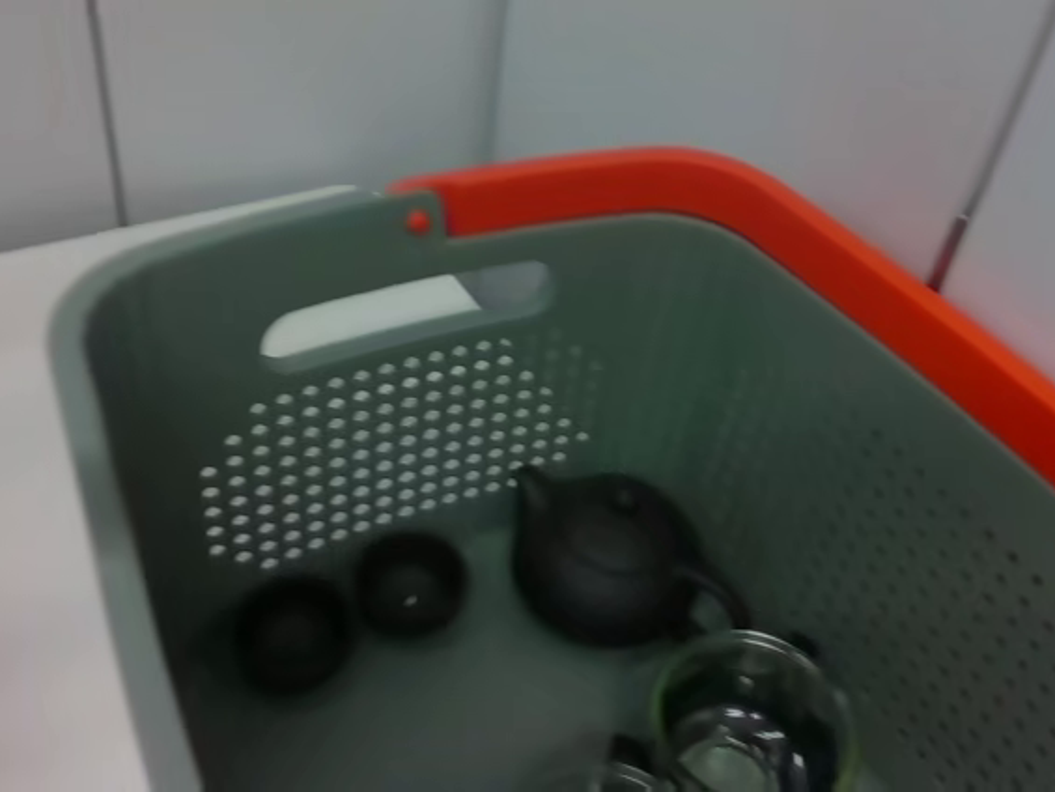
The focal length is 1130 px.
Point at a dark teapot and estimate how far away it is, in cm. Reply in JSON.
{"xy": [609, 566], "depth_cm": 44.9}
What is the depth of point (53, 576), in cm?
47.6
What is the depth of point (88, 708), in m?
0.432
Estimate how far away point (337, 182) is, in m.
0.713
